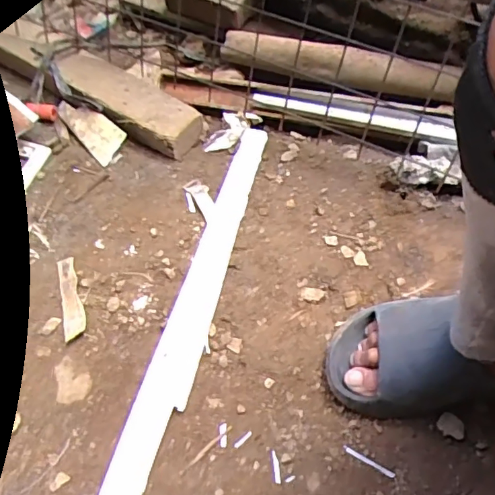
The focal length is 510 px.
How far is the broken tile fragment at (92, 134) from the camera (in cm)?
71.9
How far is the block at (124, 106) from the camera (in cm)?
72.7
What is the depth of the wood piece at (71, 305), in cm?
59.6
